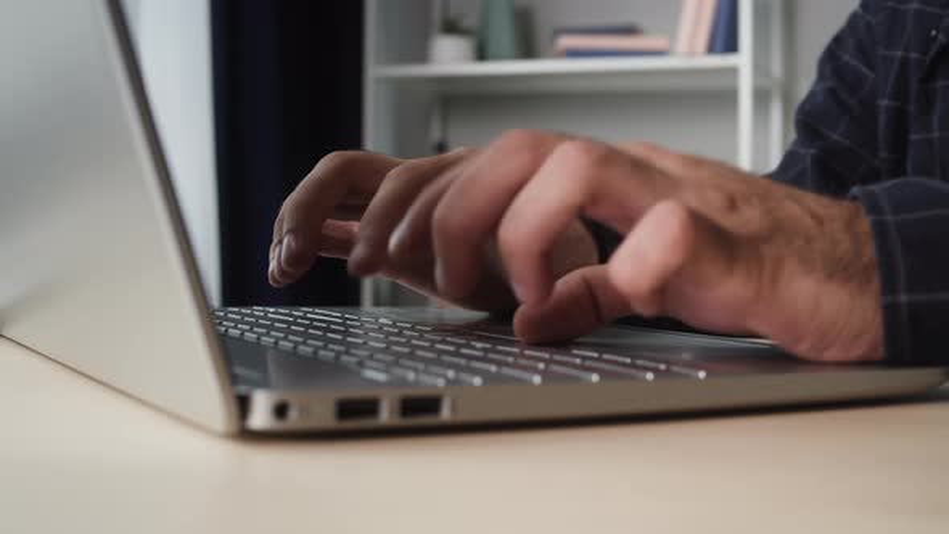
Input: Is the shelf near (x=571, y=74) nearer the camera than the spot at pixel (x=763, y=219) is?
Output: Nope.
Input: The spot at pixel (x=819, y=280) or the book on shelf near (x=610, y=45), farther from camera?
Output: book on shelf near (x=610, y=45)
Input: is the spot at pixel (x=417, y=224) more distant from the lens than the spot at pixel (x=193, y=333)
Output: Yep.
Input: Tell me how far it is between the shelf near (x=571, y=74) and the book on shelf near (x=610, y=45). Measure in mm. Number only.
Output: 77
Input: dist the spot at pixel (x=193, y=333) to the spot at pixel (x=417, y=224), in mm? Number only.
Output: 190
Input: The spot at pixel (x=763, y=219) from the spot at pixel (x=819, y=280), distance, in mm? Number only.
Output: 38
